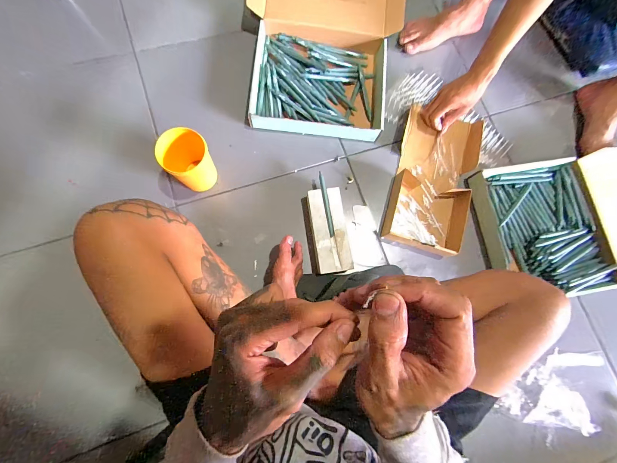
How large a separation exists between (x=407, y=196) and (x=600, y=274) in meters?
0.419

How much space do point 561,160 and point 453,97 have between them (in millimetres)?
297

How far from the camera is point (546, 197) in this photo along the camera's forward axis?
2.043 feet

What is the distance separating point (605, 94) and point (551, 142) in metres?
0.139

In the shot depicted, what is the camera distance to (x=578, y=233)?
23.06 inches

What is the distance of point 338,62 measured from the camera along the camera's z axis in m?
0.656

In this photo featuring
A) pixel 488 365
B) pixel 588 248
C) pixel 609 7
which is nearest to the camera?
pixel 488 365

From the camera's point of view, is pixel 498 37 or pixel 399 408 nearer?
pixel 399 408

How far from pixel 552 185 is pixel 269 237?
0.665 metres

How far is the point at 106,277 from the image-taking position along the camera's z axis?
32.2 centimetres

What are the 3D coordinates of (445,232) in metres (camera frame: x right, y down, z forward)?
(0.315, 0.002, 0.623)

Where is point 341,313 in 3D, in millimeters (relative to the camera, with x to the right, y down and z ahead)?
(24, 60, 197)

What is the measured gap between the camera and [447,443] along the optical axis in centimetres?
23.2

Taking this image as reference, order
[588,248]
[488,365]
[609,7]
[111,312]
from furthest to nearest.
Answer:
[609,7] > [588,248] > [488,365] > [111,312]

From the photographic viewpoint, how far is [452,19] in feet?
2.113

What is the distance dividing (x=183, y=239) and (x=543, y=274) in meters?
0.732

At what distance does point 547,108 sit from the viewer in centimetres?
77.3

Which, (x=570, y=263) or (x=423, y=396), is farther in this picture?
(x=570, y=263)

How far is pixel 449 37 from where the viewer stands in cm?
66.6

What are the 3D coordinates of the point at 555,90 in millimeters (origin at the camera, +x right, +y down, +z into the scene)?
(697, -399, 763)

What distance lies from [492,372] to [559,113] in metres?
0.734

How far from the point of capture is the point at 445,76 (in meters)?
0.686
